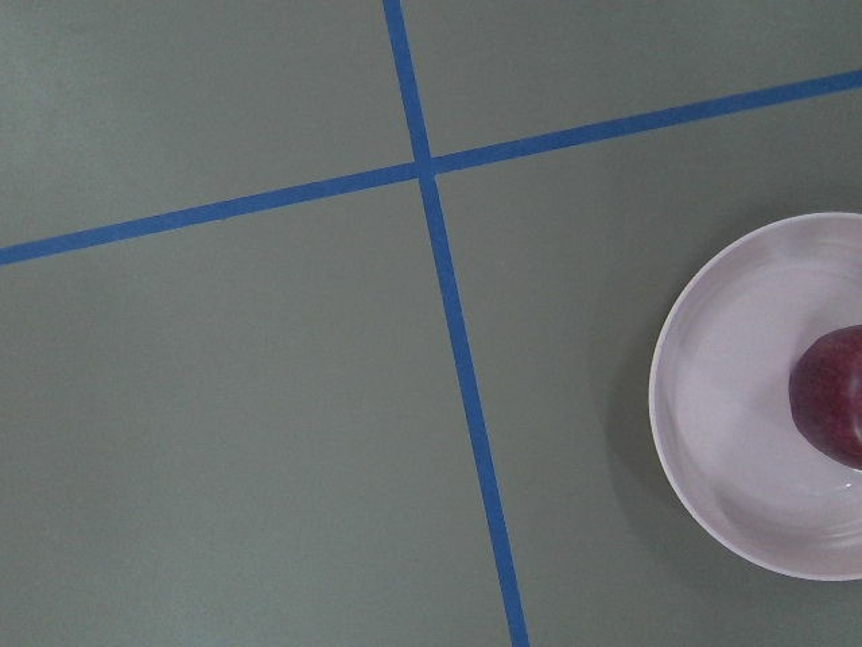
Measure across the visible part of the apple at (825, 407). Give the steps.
True size ≈ 6.2 cm
Edge pixels: (825, 334), (825, 453)
Size in the image = 453 - 334 = 119 px
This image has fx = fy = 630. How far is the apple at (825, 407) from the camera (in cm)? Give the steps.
Depth = focal length × true size / size in the image = 630 × 6.2 / 119 = 32.8 cm
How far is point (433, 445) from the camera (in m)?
0.37
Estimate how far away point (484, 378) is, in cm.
37.0
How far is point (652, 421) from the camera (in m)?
0.34
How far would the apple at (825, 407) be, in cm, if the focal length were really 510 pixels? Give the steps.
Depth = focal length × true size / size in the image = 510 × 6.2 / 119 = 26.6 cm
